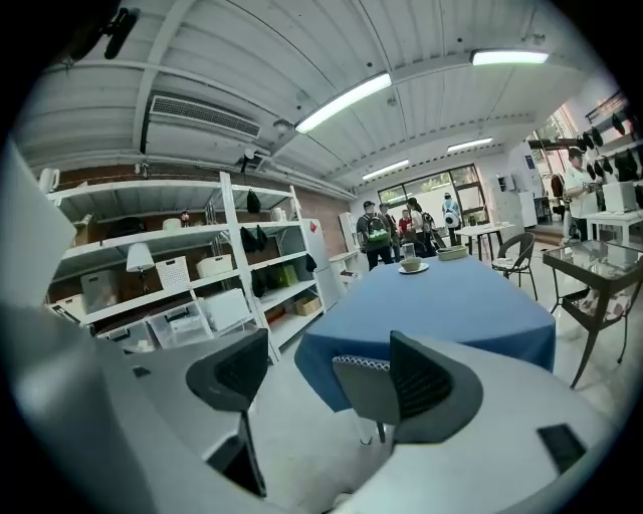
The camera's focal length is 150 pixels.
- the point at (x=236, y=206) distance from lens: 179.7 cm
- the point at (x=262, y=390) depth value: 101.5 cm
- depth order the point at (x=198, y=307) vs the point at (x=199, y=197) - farther: the point at (x=199, y=197)
- further back: the point at (x=241, y=297) or the point at (x=435, y=315): the point at (x=241, y=297)
- depth at the point at (x=307, y=312): 197.0 cm
- the point at (x=307, y=312)–the point at (x=198, y=307) distance: 138.4 cm
- real distance the point at (x=241, y=297) to the point at (x=262, y=390): 84.5 cm
